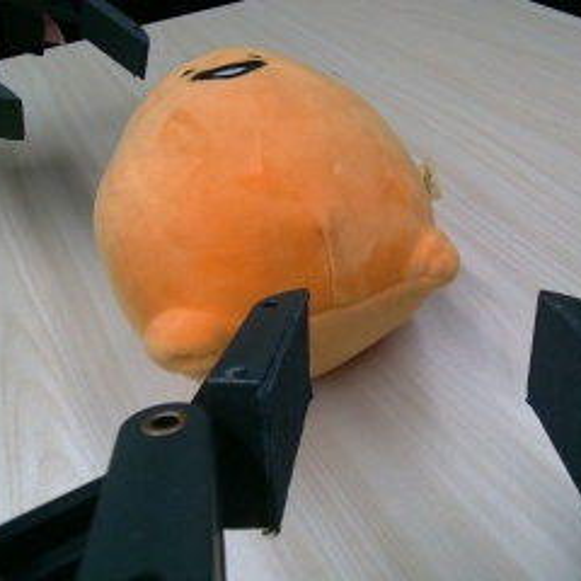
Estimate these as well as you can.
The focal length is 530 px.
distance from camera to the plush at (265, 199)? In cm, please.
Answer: 16.4cm
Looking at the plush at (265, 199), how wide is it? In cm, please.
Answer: 11.3cm
